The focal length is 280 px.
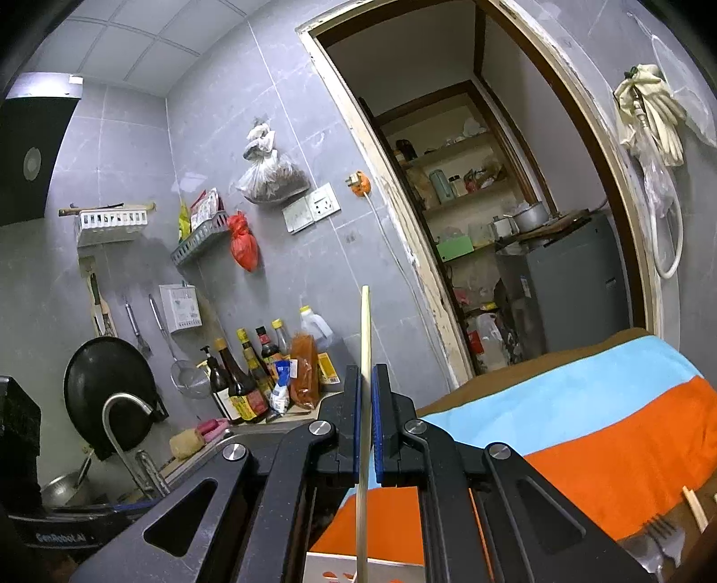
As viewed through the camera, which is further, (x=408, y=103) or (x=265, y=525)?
(x=408, y=103)

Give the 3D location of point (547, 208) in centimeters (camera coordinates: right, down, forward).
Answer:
(122.7, -61.9, 143.4)

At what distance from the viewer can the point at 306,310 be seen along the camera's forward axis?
750 mm

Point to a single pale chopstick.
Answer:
[365, 350]

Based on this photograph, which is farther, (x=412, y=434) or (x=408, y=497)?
(x=408, y=497)

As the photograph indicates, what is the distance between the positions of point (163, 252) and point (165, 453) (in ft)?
2.237

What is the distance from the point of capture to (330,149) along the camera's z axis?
69.7 cm

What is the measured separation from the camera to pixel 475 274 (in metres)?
1.866

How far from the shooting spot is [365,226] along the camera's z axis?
71.9 cm

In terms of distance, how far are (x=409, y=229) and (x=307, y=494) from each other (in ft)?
2.305

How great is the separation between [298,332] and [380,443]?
31.47 inches

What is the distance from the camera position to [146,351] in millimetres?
643

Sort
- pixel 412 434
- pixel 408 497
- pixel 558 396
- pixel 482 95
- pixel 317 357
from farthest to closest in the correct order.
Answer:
pixel 482 95, pixel 317 357, pixel 558 396, pixel 408 497, pixel 412 434

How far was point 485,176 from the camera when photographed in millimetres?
1692

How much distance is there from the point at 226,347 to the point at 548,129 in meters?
1.707

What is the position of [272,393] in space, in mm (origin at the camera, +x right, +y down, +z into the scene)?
(-266, 273, 767)

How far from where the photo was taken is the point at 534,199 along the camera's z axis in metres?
1.500

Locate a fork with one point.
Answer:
[663,536]

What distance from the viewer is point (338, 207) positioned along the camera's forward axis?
2.372ft
